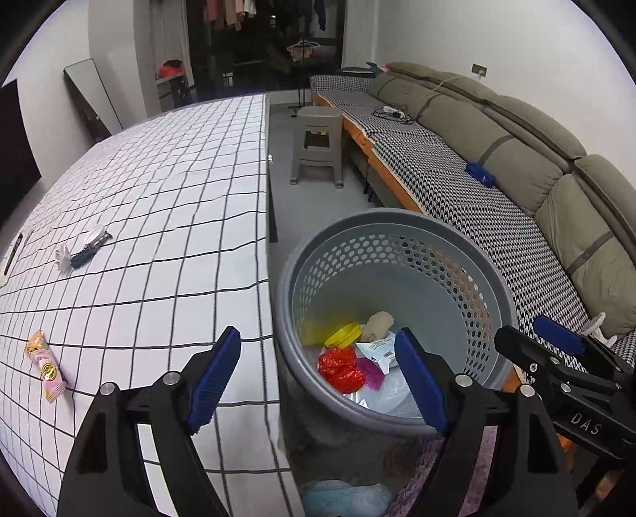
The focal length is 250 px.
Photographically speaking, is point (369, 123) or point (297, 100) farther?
point (297, 100)

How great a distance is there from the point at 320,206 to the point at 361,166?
0.38 m

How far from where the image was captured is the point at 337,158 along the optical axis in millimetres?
1520

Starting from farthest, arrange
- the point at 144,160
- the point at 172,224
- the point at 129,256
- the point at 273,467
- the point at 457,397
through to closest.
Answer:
the point at 144,160 → the point at 172,224 → the point at 129,256 → the point at 273,467 → the point at 457,397

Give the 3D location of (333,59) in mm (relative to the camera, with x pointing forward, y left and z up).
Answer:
(2627, -220, 3030)

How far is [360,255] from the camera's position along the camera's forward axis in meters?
0.35

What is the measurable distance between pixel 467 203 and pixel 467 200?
28 millimetres

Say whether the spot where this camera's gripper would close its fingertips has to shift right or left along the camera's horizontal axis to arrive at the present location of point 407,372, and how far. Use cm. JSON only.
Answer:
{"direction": "right", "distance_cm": 4.0}

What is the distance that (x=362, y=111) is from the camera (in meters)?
1.58

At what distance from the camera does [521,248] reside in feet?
2.19

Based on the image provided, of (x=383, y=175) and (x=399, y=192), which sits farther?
(x=383, y=175)

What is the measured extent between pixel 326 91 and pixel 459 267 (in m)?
2.63

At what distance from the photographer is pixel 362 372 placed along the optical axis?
39.7 cm

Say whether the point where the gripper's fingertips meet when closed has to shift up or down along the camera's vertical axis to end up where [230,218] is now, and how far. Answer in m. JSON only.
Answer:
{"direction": "up", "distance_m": 0.087}

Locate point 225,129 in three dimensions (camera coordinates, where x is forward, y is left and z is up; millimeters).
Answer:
(464, 210, 311)

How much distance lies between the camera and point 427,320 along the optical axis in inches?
14.70

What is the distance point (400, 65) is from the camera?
1.80m

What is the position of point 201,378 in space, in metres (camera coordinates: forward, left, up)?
(0.073, 0.042, -0.040)

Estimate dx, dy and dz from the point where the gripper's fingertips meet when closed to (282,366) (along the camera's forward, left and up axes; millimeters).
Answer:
(58, 29, -48)

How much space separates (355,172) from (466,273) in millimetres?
1660

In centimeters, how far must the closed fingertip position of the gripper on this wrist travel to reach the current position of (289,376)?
8.0

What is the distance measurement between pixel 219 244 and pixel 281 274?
6.9cm

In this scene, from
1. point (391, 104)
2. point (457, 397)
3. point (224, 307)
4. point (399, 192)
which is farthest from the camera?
point (391, 104)

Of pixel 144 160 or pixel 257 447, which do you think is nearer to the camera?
pixel 257 447

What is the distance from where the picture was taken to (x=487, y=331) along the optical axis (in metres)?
0.24

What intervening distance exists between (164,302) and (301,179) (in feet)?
5.43

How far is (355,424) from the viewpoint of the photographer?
153 mm
